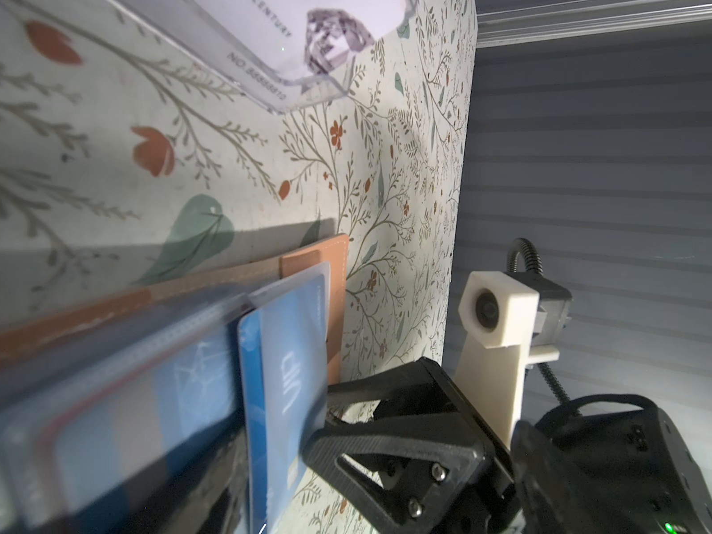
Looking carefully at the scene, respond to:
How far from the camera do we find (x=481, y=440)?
5.54 inches

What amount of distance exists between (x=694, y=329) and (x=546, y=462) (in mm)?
688

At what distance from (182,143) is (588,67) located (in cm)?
70.8

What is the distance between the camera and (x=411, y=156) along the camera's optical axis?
0.28 metres

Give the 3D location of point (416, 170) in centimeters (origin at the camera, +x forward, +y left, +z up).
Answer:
(30.2, -6.3, 9.2)

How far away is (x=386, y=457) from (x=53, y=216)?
0.18m

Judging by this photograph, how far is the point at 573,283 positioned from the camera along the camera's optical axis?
1.823 ft

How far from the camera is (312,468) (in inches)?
5.29

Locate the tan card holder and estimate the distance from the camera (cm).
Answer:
[312, 254], 15.0 cm

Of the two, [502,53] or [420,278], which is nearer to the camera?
[420,278]

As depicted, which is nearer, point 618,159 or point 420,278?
point 420,278

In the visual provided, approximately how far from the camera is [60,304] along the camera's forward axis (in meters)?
0.07

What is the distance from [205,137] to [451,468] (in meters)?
0.16

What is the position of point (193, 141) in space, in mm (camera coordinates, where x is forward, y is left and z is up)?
(94, 48, 35)

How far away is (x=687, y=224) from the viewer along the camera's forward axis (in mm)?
472

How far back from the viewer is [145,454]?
75 millimetres

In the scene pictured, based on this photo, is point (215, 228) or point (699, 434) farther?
point (699, 434)

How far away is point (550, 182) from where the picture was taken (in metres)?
0.56
